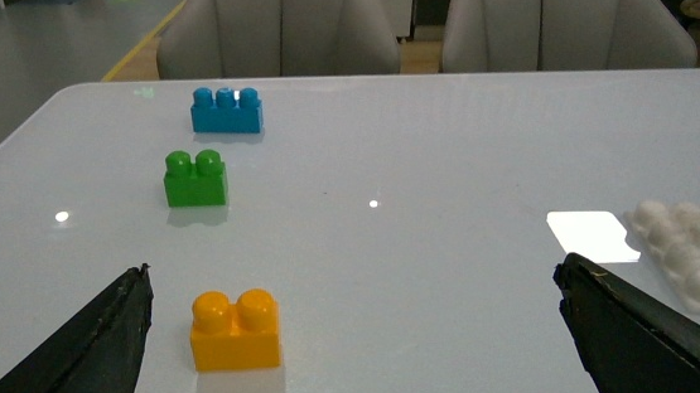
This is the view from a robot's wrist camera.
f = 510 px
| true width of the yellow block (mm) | 63 |
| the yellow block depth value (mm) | 356 |
